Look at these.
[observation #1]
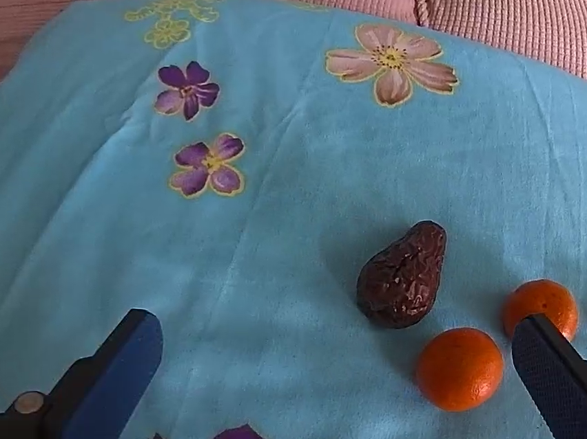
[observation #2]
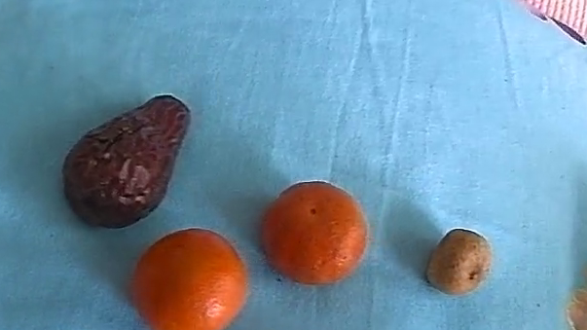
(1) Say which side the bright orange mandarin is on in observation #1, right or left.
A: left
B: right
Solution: B
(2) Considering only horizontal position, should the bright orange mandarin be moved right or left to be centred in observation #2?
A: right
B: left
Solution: A
